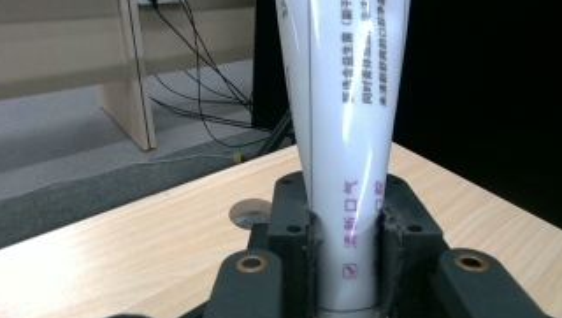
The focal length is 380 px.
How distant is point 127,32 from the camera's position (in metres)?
1.50

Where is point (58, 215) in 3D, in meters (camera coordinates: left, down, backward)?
(0.783, 0.201, -1.384)

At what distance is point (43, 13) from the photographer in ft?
4.38

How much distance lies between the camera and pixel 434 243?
0.07 m

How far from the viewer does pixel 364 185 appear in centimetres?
8.4

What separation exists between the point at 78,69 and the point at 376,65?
5.322ft

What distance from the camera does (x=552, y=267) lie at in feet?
1.09

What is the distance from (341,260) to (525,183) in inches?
38.57

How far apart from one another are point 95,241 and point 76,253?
0.02m

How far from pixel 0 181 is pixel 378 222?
182.8 cm

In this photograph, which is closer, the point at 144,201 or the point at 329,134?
the point at 329,134

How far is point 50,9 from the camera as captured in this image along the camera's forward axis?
1.34 m

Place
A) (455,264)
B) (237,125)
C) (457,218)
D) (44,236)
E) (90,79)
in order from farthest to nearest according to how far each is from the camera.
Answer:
(237,125) → (90,79) → (457,218) → (44,236) → (455,264)

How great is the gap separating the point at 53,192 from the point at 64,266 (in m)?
1.36

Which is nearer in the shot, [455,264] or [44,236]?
[455,264]

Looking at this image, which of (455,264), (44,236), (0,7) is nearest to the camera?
(455,264)

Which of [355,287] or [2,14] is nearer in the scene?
[355,287]

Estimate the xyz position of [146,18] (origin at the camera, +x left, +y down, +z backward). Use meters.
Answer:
(0.516, -0.542, -1.524)

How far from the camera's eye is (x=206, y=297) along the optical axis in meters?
0.30

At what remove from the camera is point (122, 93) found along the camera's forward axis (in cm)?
176.8

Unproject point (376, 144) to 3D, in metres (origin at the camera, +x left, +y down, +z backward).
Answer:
(-0.021, -0.003, -0.084)

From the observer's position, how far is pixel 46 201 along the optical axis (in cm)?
145.2

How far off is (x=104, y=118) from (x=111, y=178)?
586mm
